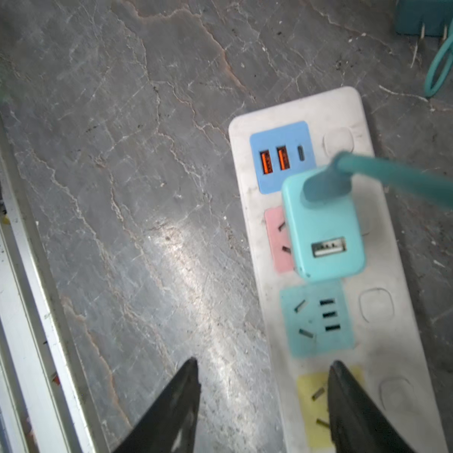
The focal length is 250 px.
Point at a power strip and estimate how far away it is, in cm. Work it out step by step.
Location: (346, 319)
Edge pixels: (260, 302), (402, 267)
Size in the image = sqrt((402 - 260)^2 + (302 - 267)^2) = 146 px
Actual size: about 7.7 cm
Distance from the camera = focal length * actual size / size in the image = 250 * 7.7 / 146 = 13.2 cm
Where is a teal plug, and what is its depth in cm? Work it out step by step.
Location: (324, 228)
Edge pixels: (288, 231), (357, 217)
Size in the image = sqrt((357 - 288)^2 + (231 - 217)^2) = 70 px
Actual size: about 2.6 cm
Distance from the camera = focal length * actual size / size in the image = 250 * 2.6 / 70 = 9.3 cm
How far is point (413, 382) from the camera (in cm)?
12.6
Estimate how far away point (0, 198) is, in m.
0.20
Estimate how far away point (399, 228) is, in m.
0.16
